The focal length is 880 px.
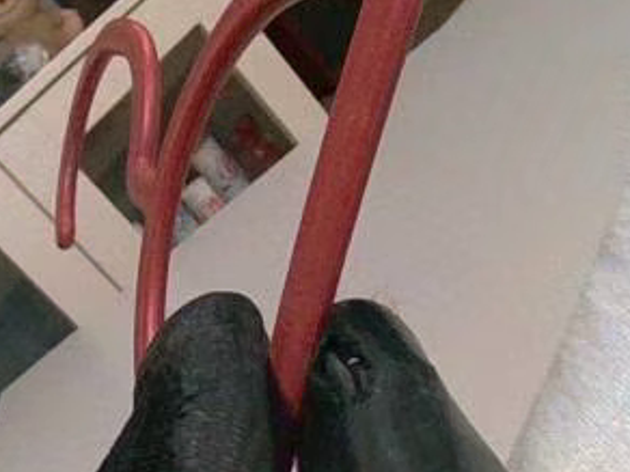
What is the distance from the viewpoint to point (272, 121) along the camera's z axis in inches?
41.44

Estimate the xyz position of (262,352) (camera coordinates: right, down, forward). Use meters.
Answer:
(-0.005, 0.011, 0.083)

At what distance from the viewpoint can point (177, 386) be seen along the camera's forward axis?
74 mm

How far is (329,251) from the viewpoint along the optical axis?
0.08 metres

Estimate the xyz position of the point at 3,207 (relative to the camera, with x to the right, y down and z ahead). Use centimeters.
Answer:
(-32.6, -2.9, 88.5)

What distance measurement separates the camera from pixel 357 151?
7.9 centimetres

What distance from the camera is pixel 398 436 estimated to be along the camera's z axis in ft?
0.23

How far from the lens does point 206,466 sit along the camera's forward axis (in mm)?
65

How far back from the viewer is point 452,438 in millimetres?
71

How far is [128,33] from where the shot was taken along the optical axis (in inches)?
5.57

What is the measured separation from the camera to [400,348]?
0.265 feet
